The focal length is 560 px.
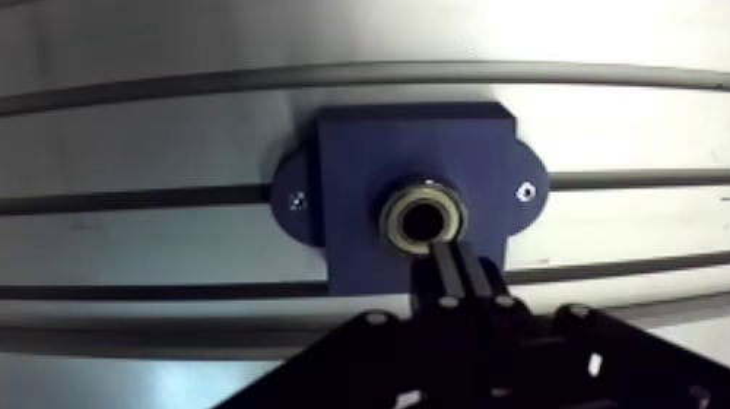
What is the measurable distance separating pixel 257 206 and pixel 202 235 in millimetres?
30

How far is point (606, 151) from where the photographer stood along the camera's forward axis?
0.780 feet

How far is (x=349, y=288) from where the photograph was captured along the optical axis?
0.764 feet

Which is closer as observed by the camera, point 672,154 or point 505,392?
point 505,392

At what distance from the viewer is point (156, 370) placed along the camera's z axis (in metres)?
0.263

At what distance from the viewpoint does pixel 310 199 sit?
9.06 inches

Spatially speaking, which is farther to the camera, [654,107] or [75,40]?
[654,107]

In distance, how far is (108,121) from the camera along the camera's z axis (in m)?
0.221

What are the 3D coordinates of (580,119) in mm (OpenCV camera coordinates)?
(94, -37, 231)

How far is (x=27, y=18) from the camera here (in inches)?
7.78

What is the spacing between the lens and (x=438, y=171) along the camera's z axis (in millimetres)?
214

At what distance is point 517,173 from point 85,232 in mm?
199

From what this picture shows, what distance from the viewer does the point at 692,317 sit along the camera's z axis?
273 mm

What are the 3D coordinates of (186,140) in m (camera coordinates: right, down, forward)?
(-0.075, -0.027, 0.226)

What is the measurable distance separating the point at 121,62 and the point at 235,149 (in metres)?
0.061

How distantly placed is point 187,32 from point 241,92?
0.033 m

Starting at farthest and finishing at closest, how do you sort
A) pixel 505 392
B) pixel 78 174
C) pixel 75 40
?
pixel 78 174 → pixel 75 40 → pixel 505 392

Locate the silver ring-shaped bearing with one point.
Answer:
(392, 218)
